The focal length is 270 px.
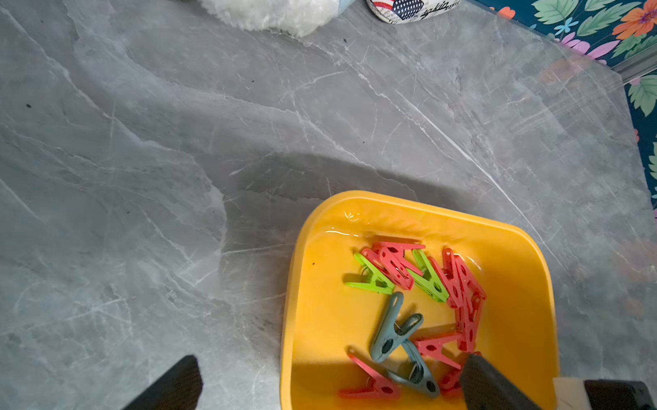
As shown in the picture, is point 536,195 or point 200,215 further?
point 536,195

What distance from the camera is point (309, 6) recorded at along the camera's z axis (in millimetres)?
208

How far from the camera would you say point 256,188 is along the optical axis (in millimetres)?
236

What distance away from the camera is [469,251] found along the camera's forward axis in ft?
0.923

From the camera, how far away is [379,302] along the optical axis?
9.75 inches

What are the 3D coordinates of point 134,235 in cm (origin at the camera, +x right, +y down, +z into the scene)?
(-13.9, 2.1, 19.9)

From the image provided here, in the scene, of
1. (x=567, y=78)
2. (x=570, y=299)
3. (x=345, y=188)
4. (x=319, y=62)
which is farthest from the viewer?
(x=567, y=78)

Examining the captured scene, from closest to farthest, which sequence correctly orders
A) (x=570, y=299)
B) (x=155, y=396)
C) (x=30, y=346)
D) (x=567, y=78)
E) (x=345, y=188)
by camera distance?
(x=155, y=396) → (x=30, y=346) → (x=345, y=188) → (x=570, y=299) → (x=567, y=78)

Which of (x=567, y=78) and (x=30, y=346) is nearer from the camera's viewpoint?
(x=30, y=346)

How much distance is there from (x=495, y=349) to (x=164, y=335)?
0.969 feet

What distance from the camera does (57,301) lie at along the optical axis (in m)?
0.177

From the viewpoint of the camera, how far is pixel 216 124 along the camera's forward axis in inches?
9.36

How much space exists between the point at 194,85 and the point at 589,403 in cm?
38.3

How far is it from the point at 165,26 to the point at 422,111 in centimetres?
26.9

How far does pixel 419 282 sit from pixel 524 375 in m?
0.120

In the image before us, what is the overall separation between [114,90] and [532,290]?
386 mm

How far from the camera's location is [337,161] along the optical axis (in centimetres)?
27.0

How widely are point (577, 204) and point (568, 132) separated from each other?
4.59 inches

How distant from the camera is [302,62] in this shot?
0.283 m

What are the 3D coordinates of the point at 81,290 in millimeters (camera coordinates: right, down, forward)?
(-162, 53, 182)

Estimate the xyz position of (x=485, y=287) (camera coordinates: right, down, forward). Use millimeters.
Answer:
(168, 83, 281)

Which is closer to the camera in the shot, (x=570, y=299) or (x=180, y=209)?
(x=180, y=209)

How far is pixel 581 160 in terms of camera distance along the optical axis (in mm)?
431
